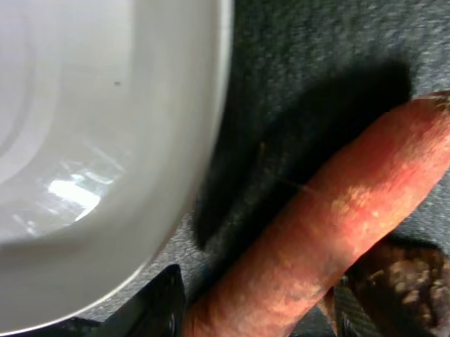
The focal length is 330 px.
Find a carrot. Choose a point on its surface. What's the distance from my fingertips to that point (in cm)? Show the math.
Where the fingertips would meet: pixel (257, 281), depth ~ 9.5 cm
Carrot: pixel (371, 185), depth ~ 7.0 cm
Forward = object depth - fingertip depth = 7.0 - 9.5 = -2.5 cm
Right of the fingertips ~ 2.5 cm
Down from the fingertips ~ -2.9 cm
Straight-line distance = sqrt(forward**2 + right**2 + down**2) = sqrt((-2.5)**2 + 2.5**2 + (-2.9)**2) = 4.6 cm
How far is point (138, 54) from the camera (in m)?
0.071
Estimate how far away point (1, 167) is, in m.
0.087
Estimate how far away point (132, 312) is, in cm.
6.6
